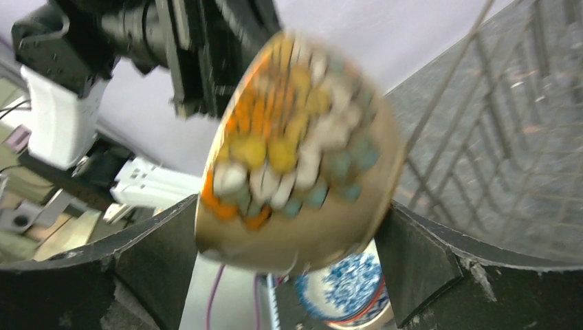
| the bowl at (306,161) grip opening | 0.067 m |
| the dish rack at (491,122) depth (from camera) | 0.444 m |
